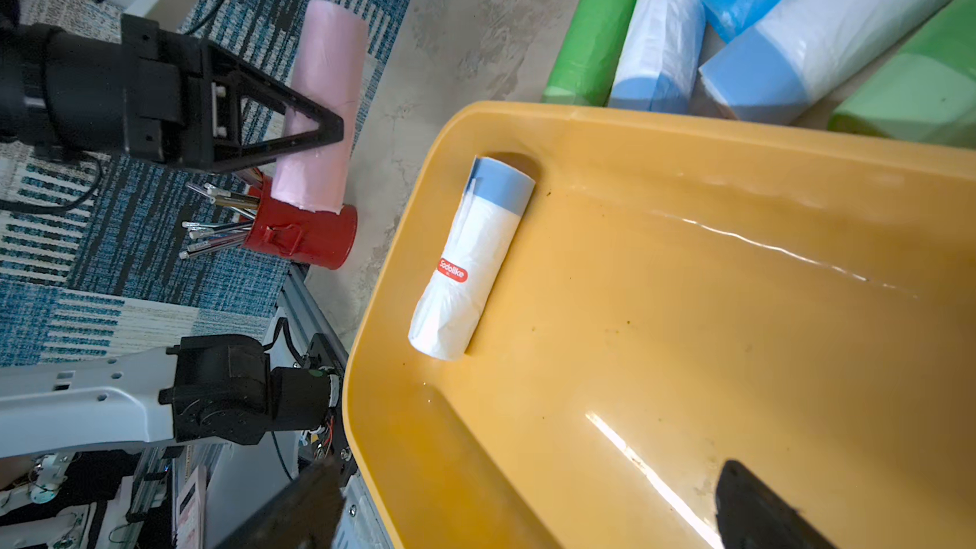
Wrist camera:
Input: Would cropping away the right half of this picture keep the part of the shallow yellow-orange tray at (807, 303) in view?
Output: no
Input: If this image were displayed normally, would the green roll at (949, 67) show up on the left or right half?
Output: right
